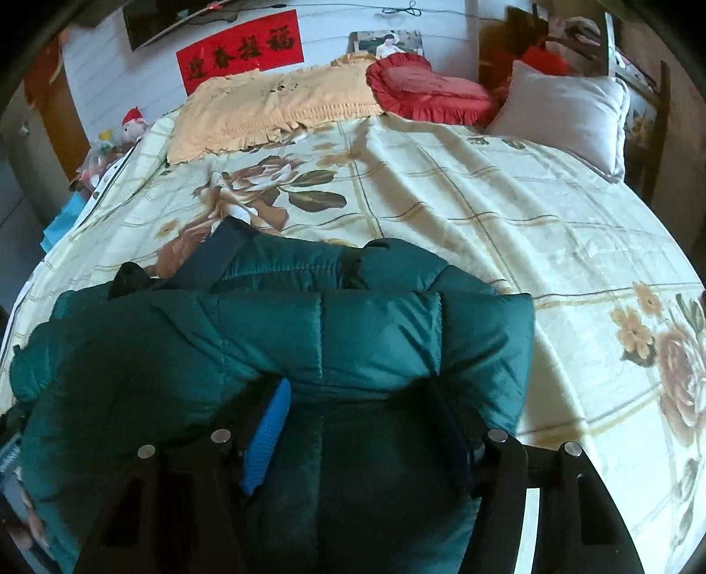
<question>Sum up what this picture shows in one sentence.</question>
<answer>Black grippers are at a folded dark green quilted garment on a bed with pillows at the far end.</answer>
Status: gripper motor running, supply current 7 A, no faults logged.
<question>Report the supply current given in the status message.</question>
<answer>7 A</answer>
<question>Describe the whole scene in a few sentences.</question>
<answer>A dark green quilted garment lies folded on a bed with a cream, flower-patterned cover, and black gripper parts reach in from the bottom edge. Several pillows, including a peach one with ruffles, a red ruffled one and a pale one, are at the far end of the bed. A red banner with black Chinese characters hangs on the white wall behind them.</answer>
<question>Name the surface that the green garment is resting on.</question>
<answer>A bed with a floral cover</answer>
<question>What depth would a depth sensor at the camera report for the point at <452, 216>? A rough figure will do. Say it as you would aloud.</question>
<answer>twenty-two centimetres</answer>
